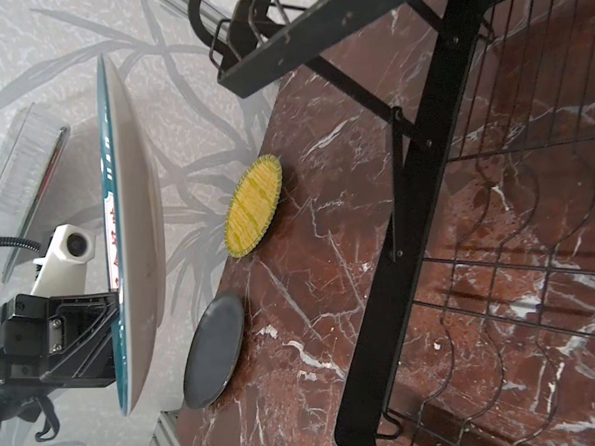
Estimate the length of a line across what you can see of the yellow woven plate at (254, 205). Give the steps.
True span ≈ 17.9 cm
Opposite edges: (236, 257), (270, 154)
Span in pixels = √((270 - 236)² + (257 - 154)²) = 108 px
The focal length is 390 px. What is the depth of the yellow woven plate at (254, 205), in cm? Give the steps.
Depth = focal length · true span / span in pixels = 390 · 17.9 / 108 = 64.6 cm
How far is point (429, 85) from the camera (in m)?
0.347
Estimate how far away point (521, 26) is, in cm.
36.8
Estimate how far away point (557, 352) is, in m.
0.270
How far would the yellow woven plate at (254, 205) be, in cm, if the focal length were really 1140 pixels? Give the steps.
Depth = focal length · true span / span in pixels = 1140 · 17.9 / 108 = 188.9 cm
